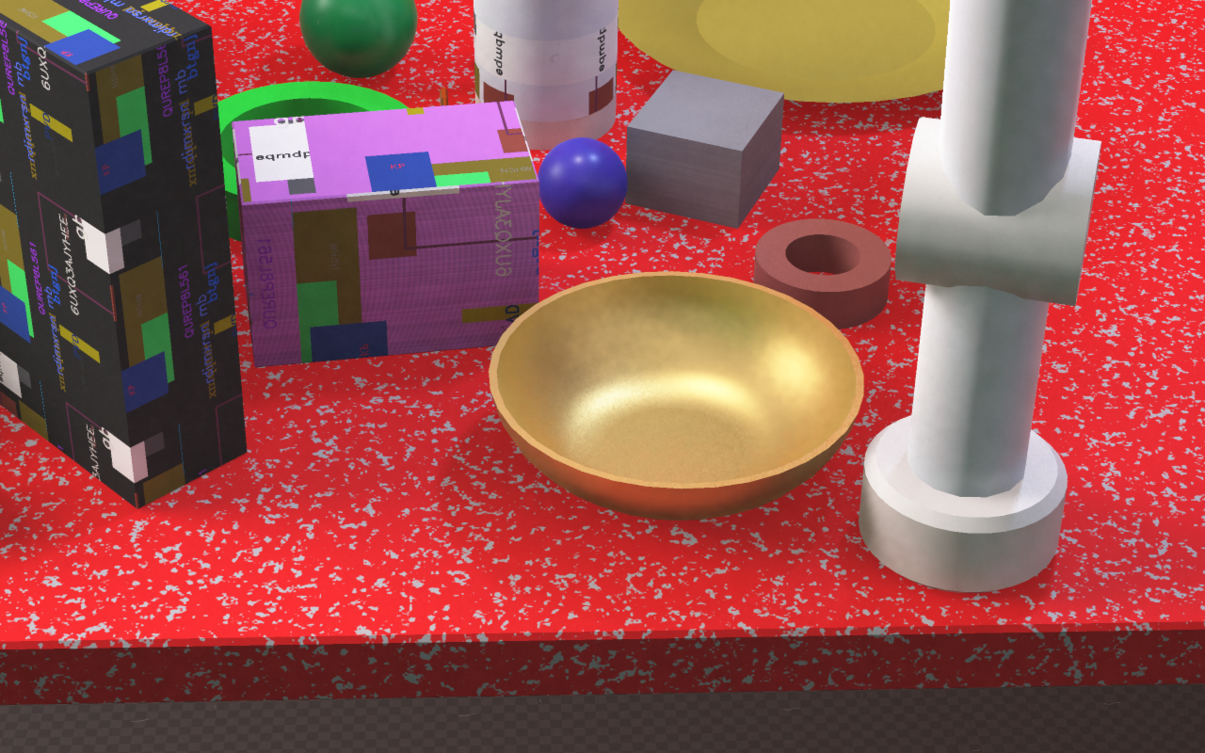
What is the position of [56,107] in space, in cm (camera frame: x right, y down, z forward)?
(-18.6, -9.2, 84.6)

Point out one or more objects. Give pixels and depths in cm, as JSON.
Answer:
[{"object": "ball", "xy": [582, 183], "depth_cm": 107.0}, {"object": "block", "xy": [704, 148], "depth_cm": 108.2}]

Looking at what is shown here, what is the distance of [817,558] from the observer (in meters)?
0.912

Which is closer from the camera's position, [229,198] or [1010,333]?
[1010,333]

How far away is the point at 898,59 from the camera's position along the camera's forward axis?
122.2cm

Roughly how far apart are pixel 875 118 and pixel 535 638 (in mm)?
404

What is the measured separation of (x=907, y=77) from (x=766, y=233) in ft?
0.572

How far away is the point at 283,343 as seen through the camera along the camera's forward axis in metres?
1.001

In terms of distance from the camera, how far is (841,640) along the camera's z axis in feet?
2.894

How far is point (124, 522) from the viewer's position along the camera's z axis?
923 millimetres

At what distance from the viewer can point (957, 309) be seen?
0.845m

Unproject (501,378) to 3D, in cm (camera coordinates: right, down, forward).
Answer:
(-3.8, 0.1, 94.2)

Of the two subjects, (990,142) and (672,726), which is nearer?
(990,142)

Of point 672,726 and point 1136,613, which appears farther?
point 672,726

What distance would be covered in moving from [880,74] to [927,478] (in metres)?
0.366

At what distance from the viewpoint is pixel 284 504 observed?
36.76 inches

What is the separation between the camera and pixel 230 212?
3.535ft

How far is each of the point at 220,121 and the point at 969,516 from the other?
1.381ft
